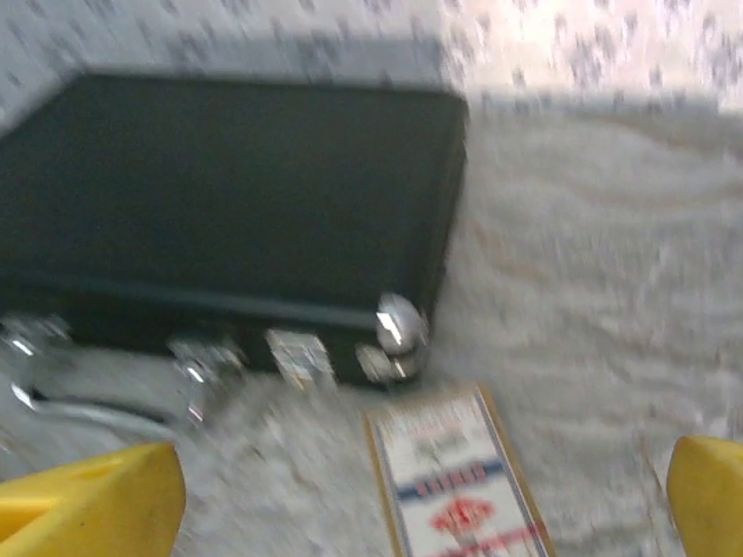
[request] How far does the printed card at column 460, row 491 sit to either side of the jaws, in m? Tell me briefly.
[reply] Close to 0.016 metres right.
[request] In this camera frame, is the printed card at column 460, row 491 above or below where the gripper is pointing, i.e. should it move up or down? Tell me briefly.
[reply] Down, as the camera sees it.
[request] Along the approach axis, how far is the printed card at column 460, row 491 ahead of the jaws, in m? Tell me briefly.
[reply] That'd be 0.090 metres.
